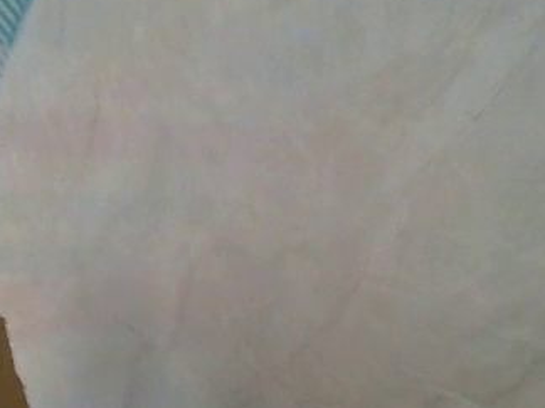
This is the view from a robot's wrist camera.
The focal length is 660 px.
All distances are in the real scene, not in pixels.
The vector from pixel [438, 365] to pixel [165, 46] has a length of 20 cm.
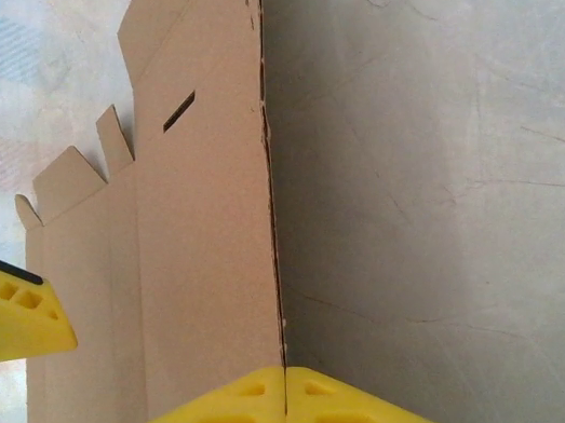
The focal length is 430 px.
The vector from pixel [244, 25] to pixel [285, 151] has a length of 5 cm.
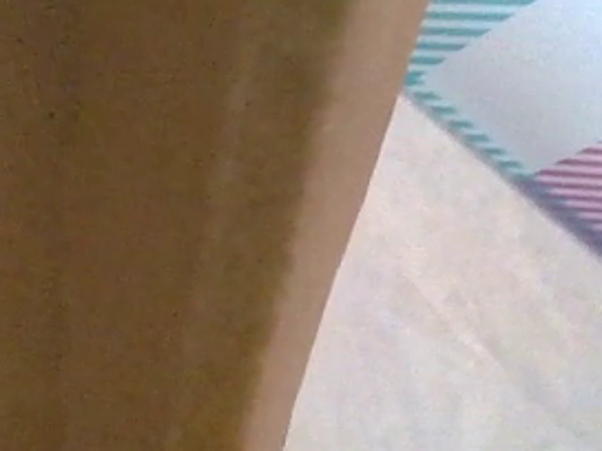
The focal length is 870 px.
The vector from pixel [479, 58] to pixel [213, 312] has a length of 39 cm.
